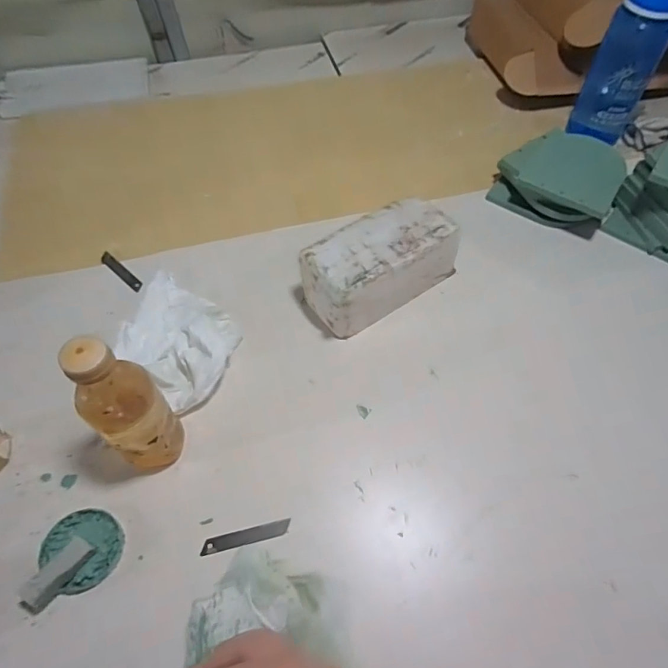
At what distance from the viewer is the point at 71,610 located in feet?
1.560

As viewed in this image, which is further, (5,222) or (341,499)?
(5,222)

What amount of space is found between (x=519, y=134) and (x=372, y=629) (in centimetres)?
92.3

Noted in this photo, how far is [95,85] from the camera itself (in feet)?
3.148

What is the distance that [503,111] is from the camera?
94.7 cm

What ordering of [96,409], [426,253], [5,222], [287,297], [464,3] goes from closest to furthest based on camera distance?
[96,409]
[426,253]
[287,297]
[5,222]
[464,3]

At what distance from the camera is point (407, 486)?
0.531 metres

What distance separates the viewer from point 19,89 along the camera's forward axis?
3.341 ft

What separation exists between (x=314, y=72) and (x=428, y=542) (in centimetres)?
107.2

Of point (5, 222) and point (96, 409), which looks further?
point (5, 222)

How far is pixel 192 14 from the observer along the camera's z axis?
104.7cm

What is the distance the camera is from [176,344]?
1.955 feet

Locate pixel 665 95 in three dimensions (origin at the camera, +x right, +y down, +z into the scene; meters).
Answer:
(0.738, -0.524, 0.997)

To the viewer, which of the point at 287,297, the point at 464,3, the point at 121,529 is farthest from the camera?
the point at 464,3

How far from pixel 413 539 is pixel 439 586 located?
5.5 centimetres

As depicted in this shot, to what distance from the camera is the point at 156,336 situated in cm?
63.7

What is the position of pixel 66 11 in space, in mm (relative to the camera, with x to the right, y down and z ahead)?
(-530, -639, 1006)

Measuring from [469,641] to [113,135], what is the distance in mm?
932

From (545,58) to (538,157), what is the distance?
0.275 metres

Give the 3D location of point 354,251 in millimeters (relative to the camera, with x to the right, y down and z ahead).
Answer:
(29, -106, 604)

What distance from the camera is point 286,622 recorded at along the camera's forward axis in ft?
1.360

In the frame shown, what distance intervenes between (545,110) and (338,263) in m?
0.653

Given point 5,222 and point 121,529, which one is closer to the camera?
point 121,529
